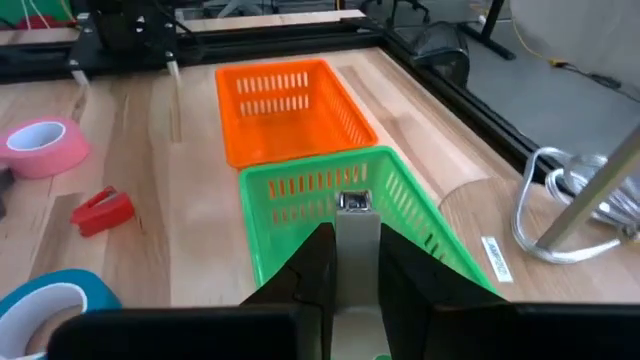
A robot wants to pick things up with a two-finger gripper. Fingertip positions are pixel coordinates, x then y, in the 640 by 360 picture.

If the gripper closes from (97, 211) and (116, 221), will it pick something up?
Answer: No

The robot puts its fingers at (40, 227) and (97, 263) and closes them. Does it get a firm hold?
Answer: No

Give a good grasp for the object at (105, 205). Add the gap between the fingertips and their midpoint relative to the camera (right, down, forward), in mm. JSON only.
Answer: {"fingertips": [[84, 197], [129, 235]], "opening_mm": 63, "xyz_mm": [-172, 27, 249]}

